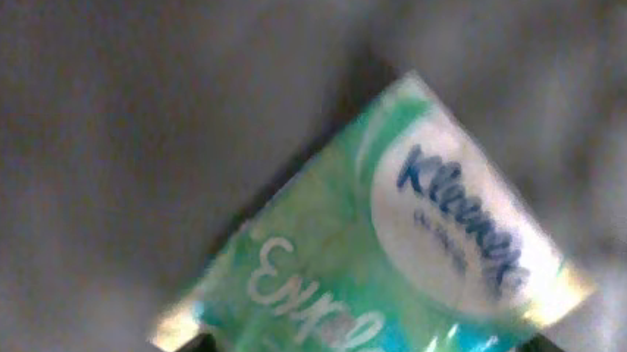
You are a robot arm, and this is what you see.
Prompt: What's the distance to the spot at [234, 198] from the camera position?
1. 4.6 inches 2. 2.9 inches 3. 1.8 inches 4. 1.2 inches
Response: 1.

Prompt: Tell me the distance from the viewpoint to the spot at [265, 131].
1. 4.5 inches 2. 2.5 inches
Response: 1.

Prompt: How far off is the spot at [128, 5] from whoever took this picture?
1. 4.4 inches 2. 36.6 inches 3. 9.0 inches 4. 18.1 inches
Response: 1.

Prompt: What's the 3D distance the spot at [505, 91] to the spot at [279, 209]?
1. 2.3 inches 2. 3.3 inches 3. 4.8 inches
Response: 1.

Prompt: Is the spot at [586, 156] less than 2 inches away from where the picture was taken?
1. No 2. Yes
Response: 1.

Prompt: For the log: distance between the spot at [560, 38] and the spot at [234, 198]?
1. 3.3 inches 2. 0.5 inches 3. 1.8 inches 4. 0.9 inches
Response: 1.

Prompt: Along the viewing direction, how far away is the spot at [279, 209]?
1. 6.4 inches 2. 4.1 inches
Response: 2.

